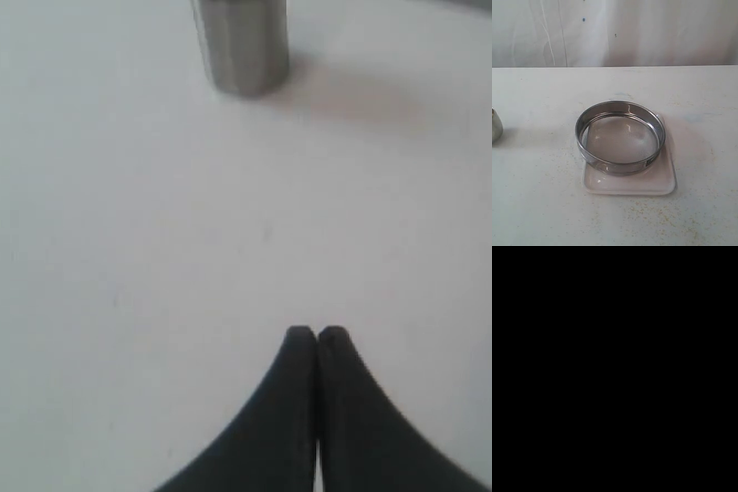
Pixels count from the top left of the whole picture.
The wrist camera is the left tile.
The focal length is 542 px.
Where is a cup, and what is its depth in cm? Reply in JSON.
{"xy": [241, 36], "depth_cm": 39.4}
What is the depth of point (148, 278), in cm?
33.9
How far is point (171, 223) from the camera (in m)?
0.367
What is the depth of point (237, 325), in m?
0.319
